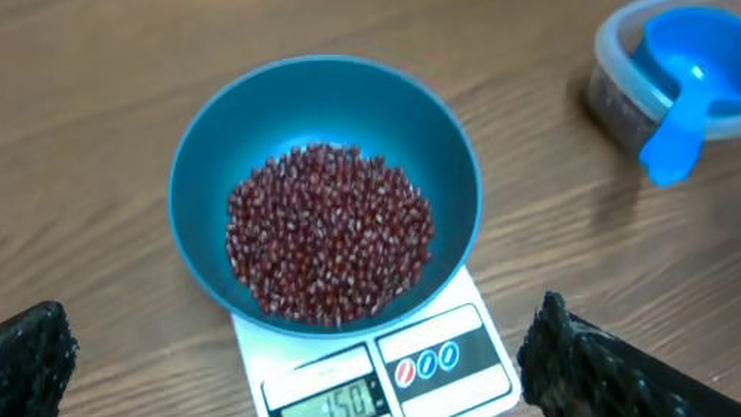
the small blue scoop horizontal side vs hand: right
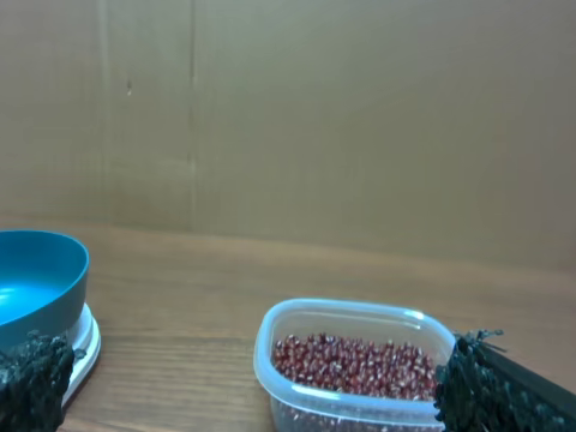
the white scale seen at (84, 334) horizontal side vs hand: left
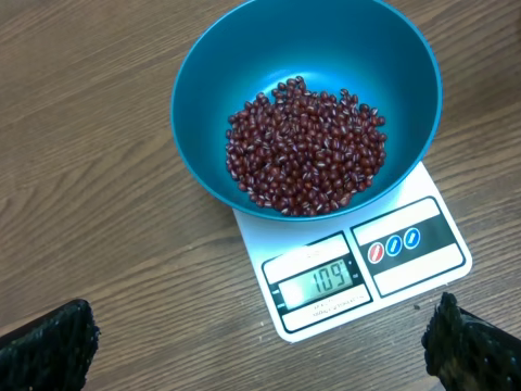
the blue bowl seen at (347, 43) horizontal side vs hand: right
